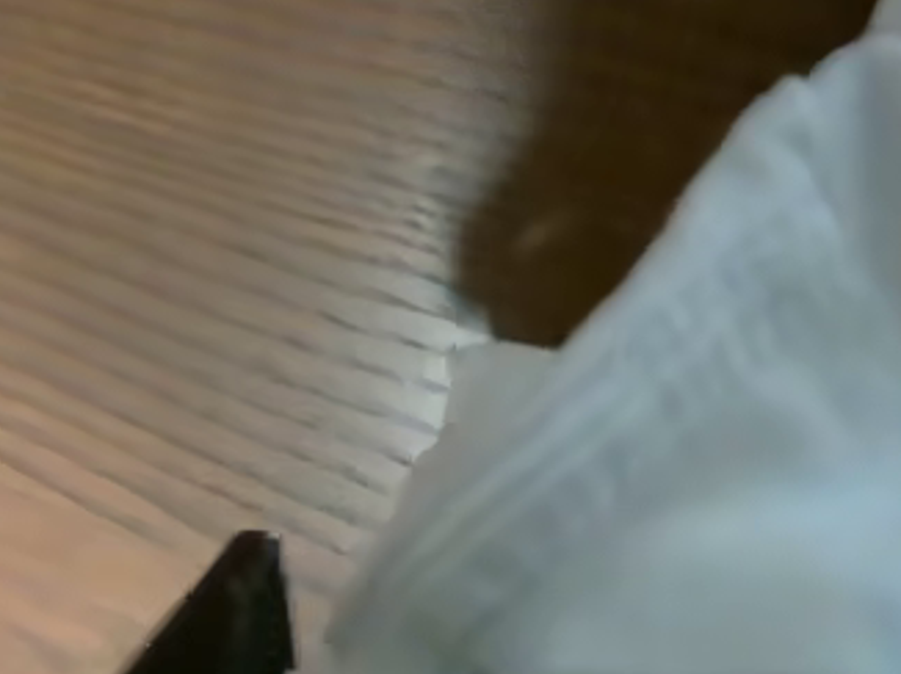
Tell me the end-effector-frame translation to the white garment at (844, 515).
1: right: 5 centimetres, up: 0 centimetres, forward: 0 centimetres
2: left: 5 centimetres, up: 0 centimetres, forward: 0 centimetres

1

